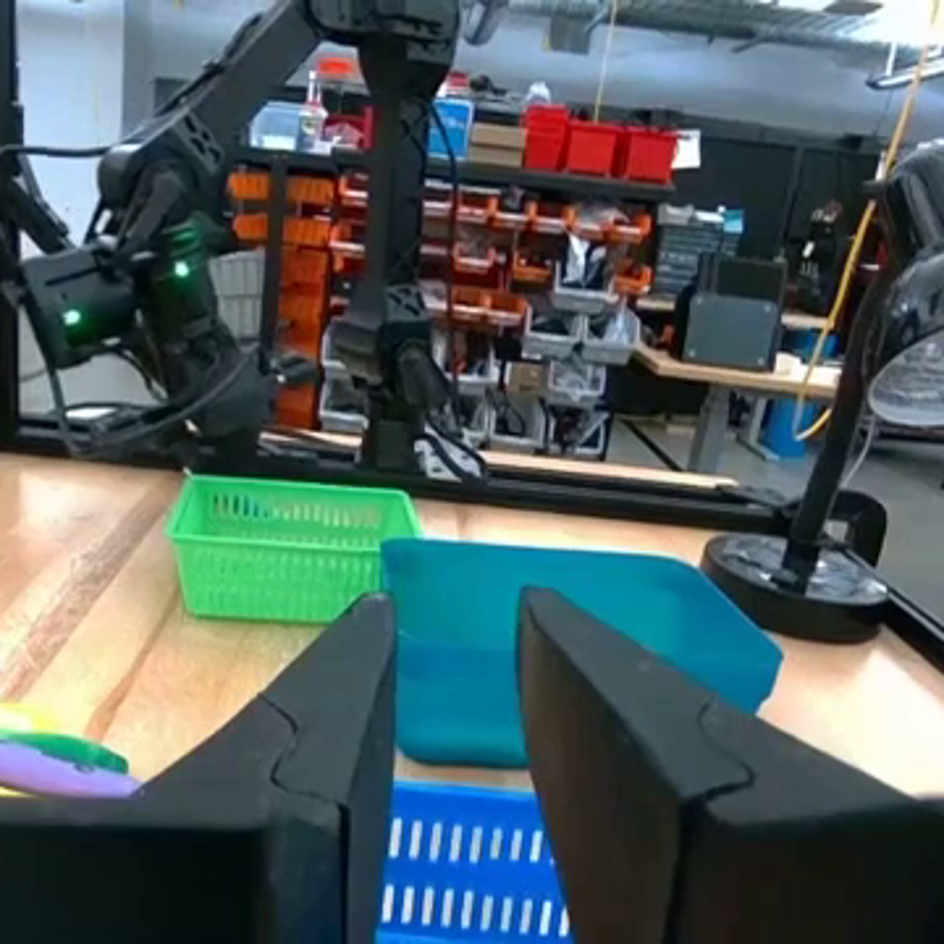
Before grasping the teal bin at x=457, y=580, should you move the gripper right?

yes

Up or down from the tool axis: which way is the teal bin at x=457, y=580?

down

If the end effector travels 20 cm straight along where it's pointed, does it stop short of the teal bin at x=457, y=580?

yes

